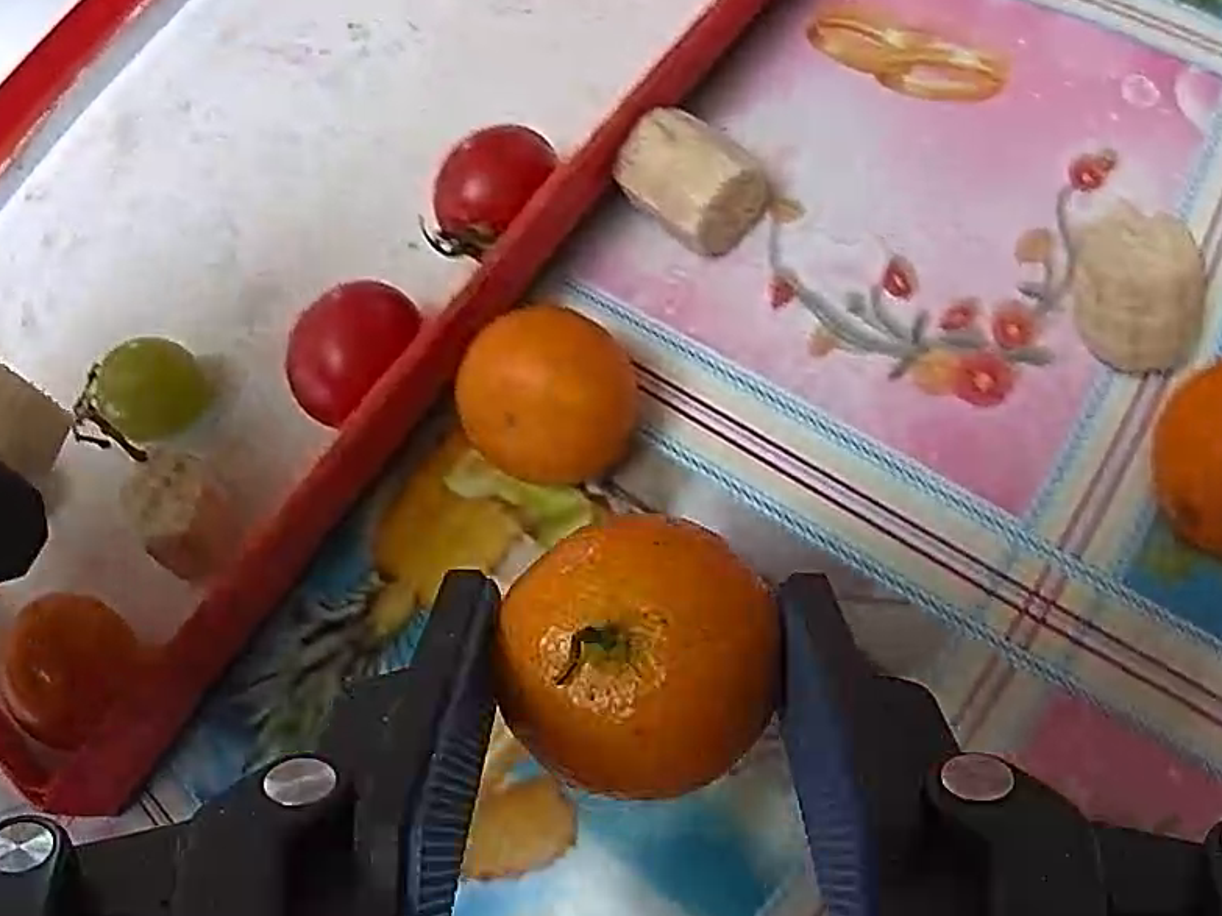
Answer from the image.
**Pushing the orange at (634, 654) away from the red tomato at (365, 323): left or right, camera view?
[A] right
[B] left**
A

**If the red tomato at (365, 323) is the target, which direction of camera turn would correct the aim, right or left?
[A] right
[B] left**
B

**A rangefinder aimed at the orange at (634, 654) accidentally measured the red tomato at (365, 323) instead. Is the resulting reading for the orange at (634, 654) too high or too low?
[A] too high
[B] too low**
A

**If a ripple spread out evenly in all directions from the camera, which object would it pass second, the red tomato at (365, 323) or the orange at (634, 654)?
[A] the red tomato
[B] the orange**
A

